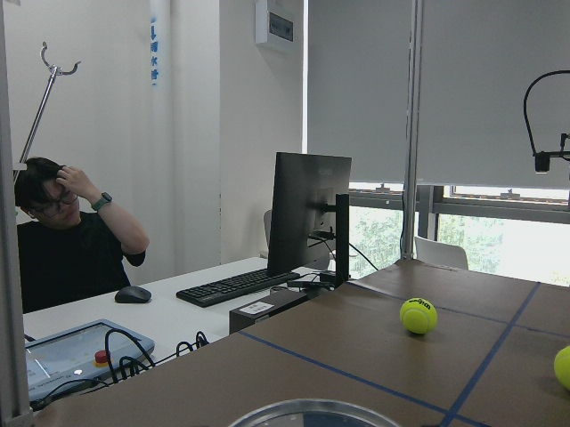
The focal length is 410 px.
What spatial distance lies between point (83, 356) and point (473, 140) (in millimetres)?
2294

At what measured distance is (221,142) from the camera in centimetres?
236.8

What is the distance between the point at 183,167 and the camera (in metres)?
2.519

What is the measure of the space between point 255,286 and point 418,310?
679mm

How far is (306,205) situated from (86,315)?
2.199ft

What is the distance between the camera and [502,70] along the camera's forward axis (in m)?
2.288

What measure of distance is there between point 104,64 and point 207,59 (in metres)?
0.662

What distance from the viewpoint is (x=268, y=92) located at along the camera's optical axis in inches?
105.00

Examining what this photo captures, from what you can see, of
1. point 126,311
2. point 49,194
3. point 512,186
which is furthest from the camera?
point 512,186

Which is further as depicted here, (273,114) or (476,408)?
(273,114)

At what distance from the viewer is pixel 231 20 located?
7.787 ft

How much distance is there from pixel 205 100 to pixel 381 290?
1.730m

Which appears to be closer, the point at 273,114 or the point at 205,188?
the point at 205,188

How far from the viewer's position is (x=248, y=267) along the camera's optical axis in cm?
165.3

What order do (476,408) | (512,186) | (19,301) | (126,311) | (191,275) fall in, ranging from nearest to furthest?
(19,301), (476,408), (126,311), (191,275), (512,186)

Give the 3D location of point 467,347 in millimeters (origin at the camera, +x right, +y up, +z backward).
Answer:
(326, -237, -740)

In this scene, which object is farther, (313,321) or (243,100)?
(243,100)

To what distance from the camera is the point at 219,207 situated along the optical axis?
239.9 centimetres

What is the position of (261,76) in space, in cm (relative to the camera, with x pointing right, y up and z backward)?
(-14.9, 87.8, -260.3)

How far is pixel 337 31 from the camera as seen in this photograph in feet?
9.287

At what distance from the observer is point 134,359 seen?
69.2cm

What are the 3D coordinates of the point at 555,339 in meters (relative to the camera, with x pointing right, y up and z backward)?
(0.511, -0.235, -0.778)

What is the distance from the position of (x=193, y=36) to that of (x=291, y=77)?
0.743 m
